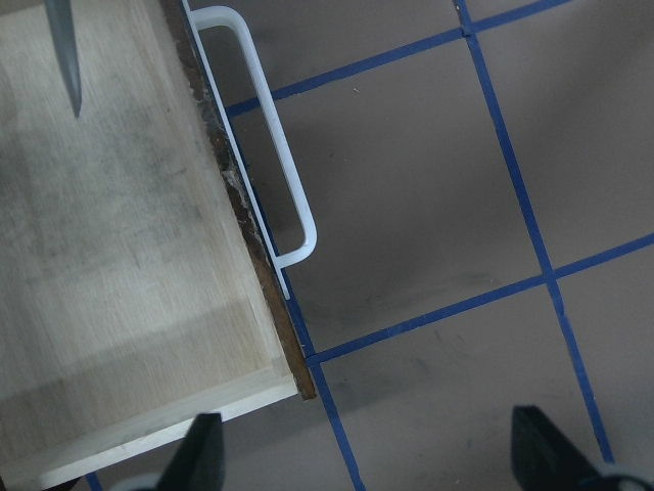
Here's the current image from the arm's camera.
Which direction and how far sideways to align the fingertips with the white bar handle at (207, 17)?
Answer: 8.7 cm to the left, approximately.
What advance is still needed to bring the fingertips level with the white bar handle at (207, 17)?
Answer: 14.7 cm from the fingertips.
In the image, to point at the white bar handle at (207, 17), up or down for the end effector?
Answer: It has to go up to point at the white bar handle at (207, 17).
